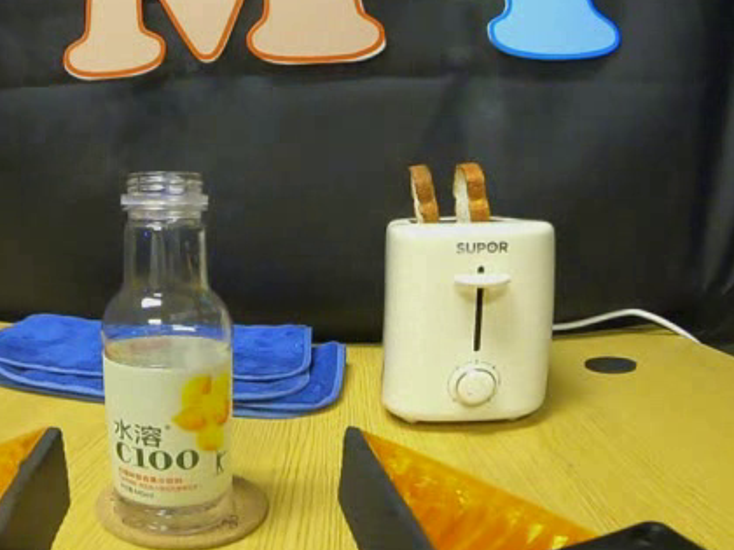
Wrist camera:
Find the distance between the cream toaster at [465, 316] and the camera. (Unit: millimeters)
379
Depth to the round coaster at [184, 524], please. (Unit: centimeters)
23.7
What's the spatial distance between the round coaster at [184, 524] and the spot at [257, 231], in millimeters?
410
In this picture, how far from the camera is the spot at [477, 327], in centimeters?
37.8
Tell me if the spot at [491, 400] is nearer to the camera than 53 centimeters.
Yes
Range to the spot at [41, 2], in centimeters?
51.8
